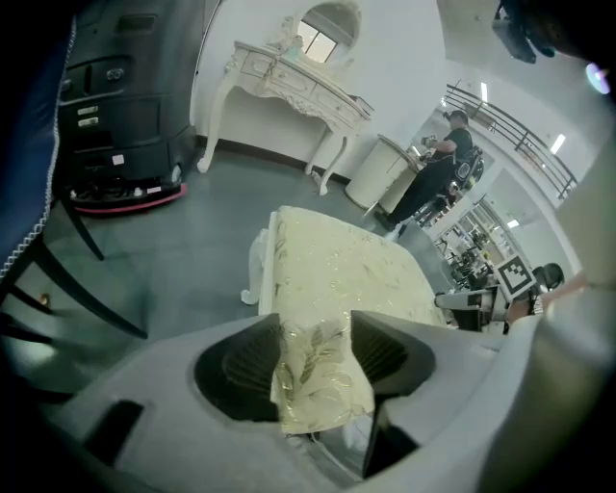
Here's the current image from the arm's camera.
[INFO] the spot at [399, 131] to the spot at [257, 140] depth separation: 34.0 centimeters.
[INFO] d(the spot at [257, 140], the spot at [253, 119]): 18.2 centimeters.
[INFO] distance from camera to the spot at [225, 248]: 53.7 centimeters.
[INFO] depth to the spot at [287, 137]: 114.7 centimeters.
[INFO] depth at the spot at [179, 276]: 38.3 centimeters.
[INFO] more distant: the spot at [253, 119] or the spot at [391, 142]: The spot at [391, 142].
